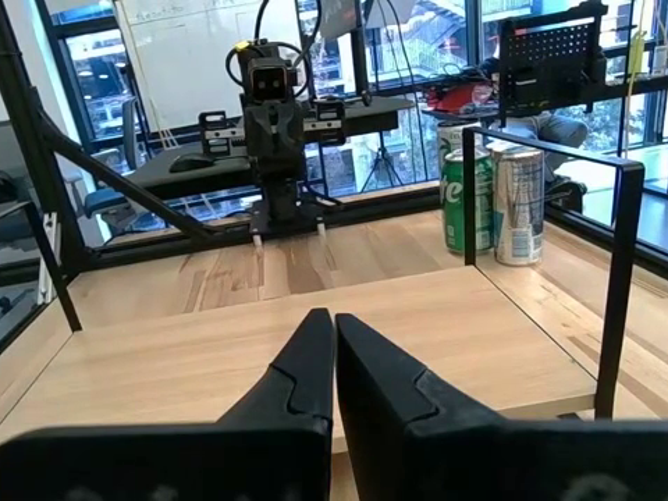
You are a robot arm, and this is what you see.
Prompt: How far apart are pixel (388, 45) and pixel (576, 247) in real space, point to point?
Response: About 3176 mm.

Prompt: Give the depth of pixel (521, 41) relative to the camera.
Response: About 2274 mm.

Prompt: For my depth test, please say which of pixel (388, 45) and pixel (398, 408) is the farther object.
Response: Pixel (388, 45).

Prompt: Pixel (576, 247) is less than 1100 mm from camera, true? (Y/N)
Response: Y.

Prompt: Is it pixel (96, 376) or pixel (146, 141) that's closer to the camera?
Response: Pixel (96, 376).

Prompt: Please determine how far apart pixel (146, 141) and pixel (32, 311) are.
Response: About 2955 mm.

